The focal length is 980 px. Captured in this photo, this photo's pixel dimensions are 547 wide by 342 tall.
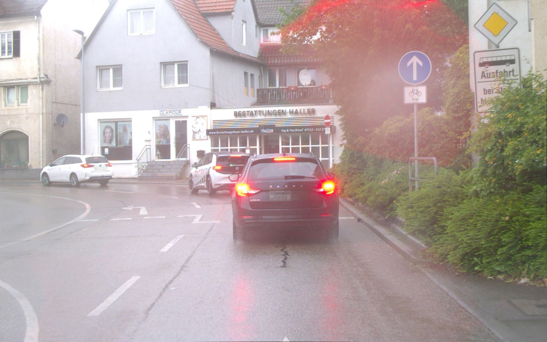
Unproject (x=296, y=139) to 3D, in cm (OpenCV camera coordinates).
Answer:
(137, -155, 5463)

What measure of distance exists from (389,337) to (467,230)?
3.90 meters

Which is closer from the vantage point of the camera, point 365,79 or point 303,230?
point 303,230

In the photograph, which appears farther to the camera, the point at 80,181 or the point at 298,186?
the point at 80,181

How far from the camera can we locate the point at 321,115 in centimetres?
4924

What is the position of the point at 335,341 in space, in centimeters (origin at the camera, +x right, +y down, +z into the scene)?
(52, 142, 806)

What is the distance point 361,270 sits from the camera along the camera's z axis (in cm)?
1253

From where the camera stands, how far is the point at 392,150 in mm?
21907

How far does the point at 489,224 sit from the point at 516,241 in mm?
617

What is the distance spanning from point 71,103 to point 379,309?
4927 cm

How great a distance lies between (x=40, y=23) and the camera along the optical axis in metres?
54.9

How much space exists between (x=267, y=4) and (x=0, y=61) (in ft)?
57.9

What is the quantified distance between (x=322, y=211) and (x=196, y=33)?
123 ft

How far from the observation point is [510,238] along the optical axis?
36.5ft

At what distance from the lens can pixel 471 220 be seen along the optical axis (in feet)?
38.7

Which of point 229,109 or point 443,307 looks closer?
point 443,307

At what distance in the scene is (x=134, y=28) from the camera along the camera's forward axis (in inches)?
2081

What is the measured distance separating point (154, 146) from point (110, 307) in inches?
1689

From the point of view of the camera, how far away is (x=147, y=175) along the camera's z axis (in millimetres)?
52619

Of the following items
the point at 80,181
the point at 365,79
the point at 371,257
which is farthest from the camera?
the point at 80,181

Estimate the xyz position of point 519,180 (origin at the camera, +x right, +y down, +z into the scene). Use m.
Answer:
(3.13, 0.16, 12.34)

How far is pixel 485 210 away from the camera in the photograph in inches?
463

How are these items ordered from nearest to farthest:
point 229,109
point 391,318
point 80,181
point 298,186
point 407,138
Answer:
point 391,318 < point 298,186 < point 407,138 < point 80,181 < point 229,109
